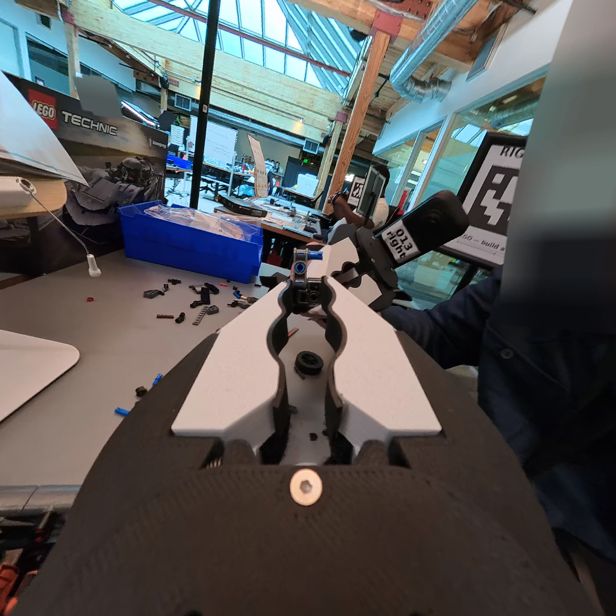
Query: camera to the spot at x=209, y=349 distance pls
A. 8.7 cm
B. 16.5 cm
C. 59.6 cm
D. 31.3 cm
Result: A
Query: Which lies at the greater depth: the spot at x=336, y=326 or the spot at x=174, y=443?
A. the spot at x=174, y=443
B. the spot at x=336, y=326
Result: B
Query: Depth reading at the spot at x=259, y=291?
A. 60.6 cm
B. 38.1 cm
Result: A
Query: Guess how far the spot at x=500, y=442 is from the lens.
A. 6.0 cm
B. 11.6 cm
C. 3.1 cm
Result: A
Query: Can you tell how far the spot at x=139, y=271 is from the camera?
A. 51.8 cm
B. 34.2 cm
Result: A
Query: Find the distance between the spot at x=142, y=235 and the camera.
A. 114.5 cm
B. 53.7 cm
Result: B
